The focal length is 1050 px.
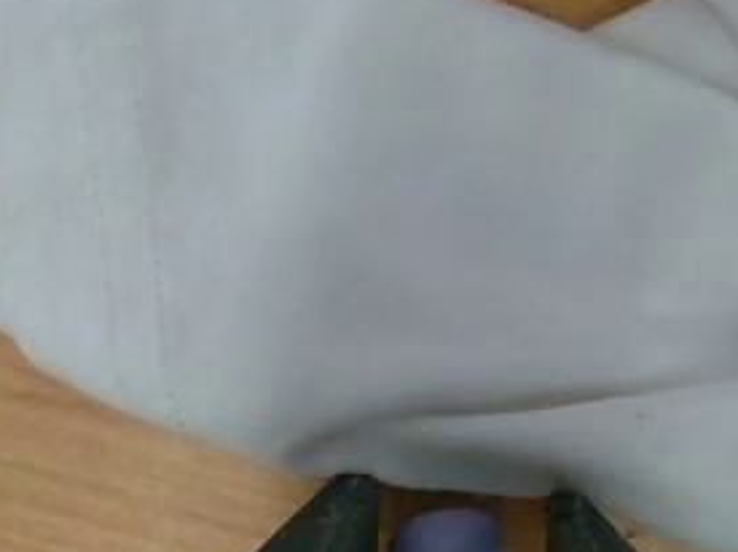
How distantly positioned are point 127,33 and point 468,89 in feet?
0.134

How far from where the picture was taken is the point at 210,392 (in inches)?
5.34

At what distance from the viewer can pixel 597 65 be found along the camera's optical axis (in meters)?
0.132

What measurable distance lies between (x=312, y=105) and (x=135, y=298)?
0.107 feet

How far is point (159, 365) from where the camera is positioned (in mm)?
135

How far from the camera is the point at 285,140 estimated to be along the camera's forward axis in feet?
0.430

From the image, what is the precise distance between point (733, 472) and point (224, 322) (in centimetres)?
6.6

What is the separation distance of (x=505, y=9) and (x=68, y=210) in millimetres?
60

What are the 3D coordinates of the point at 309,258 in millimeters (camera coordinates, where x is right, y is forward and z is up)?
(-7, 132, 2)

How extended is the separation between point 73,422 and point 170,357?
0.085ft

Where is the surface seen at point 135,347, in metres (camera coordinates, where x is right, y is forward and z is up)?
(-0.029, 0.135, -0.009)

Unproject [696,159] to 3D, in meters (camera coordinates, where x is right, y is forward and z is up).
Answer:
(0.040, 0.128, 0.014)

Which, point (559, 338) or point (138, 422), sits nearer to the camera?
point (559, 338)

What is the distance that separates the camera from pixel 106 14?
12.8 centimetres

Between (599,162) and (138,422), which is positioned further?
(138,422)

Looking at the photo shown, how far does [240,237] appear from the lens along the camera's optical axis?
0.435 feet

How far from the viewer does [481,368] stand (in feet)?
0.425

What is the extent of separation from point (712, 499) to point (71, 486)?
0.294 feet

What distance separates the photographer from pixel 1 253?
0.134 m

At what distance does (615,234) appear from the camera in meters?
0.129
